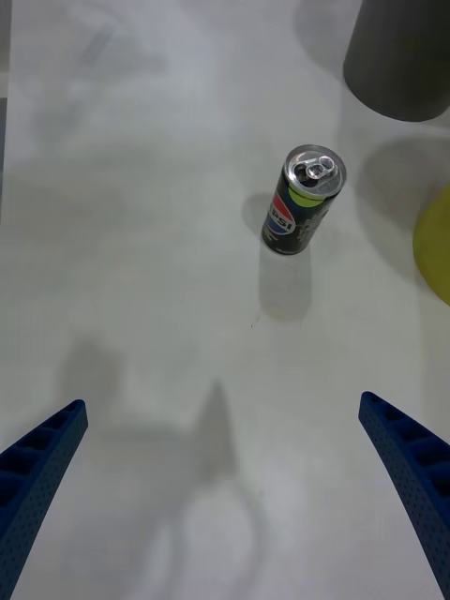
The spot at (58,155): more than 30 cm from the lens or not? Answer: Yes.
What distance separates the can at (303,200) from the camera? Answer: The camera is 29.5 cm from the can at (303,200).
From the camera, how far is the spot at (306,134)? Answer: It's roughly 44.3 cm from the lens.
